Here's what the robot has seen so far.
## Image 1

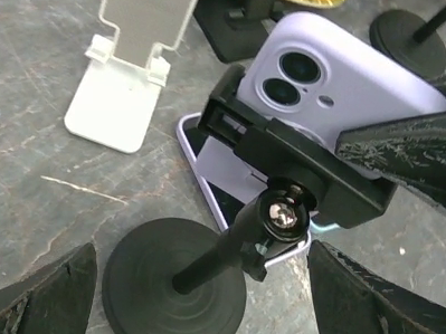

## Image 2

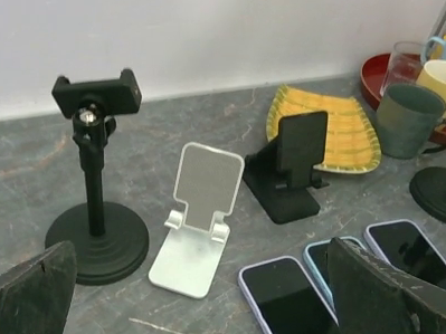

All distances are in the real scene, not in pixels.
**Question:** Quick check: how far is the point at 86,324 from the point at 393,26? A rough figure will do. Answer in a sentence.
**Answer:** I'd say 805 millimeters.

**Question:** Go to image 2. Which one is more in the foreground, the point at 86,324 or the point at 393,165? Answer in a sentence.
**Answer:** The point at 86,324 is closer to the camera.

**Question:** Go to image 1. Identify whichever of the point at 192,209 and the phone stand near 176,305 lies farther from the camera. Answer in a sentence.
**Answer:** My answer is the point at 192,209.

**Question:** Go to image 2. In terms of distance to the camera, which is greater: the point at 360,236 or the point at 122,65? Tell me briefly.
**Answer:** The point at 122,65.

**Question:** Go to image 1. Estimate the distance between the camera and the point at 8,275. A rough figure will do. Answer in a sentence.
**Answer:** The camera is 297 millimeters from the point at 8,275.

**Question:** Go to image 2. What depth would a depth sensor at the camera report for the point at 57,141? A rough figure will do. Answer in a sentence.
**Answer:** The point at 57,141 sits about 607 millimeters away.

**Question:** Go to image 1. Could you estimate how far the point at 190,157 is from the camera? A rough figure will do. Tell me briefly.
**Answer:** Looks like 383 millimeters.

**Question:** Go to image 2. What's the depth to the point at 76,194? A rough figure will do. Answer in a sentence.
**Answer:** Its depth is about 537 millimeters.

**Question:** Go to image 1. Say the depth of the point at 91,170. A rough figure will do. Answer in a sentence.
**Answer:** The point at 91,170 sits about 354 millimeters away.

